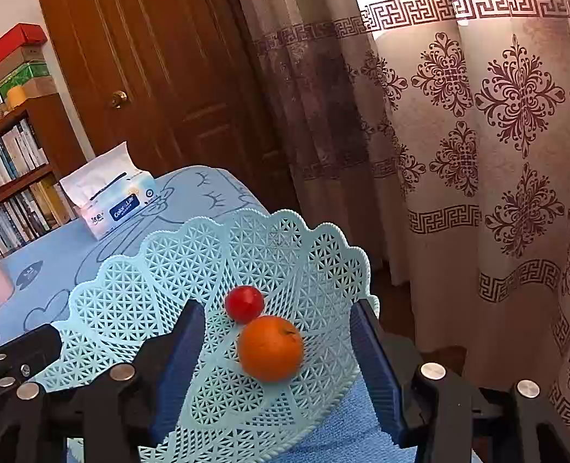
### For my depth test, please say which of the point at column 64, row 235 and the point at column 365, row 238 is the farther object. Return JSON.
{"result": "point at column 365, row 238"}

### What's the distance from my viewpoint to the point at column 84, row 149? I need it in m. Return JSON.
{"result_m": 1.200}

### Can you see whether the point at column 499, row 216 or the point at column 257, row 147 is farther from the camera? Return JSON.
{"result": "point at column 257, row 147"}

### What is the range offset of the point at column 122, row 15 behind the point at column 558, row 155? I need it in m. Return JSON.
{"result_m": 0.671}

### Tell me how far it is between the point at column 64, row 235 and the point at column 257, row 147. I need it in m. Return JSON.
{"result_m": 0.940}

### The point at column 122, row 15 to the point at column 558, row 155, how far? I need it in m. Return JSON.
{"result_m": 1.396}

### How much distance lies between the point at column 84, row 149 and the point at column 365, row 238, point to point? I need it in m. Return JSON.
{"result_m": 1.168}

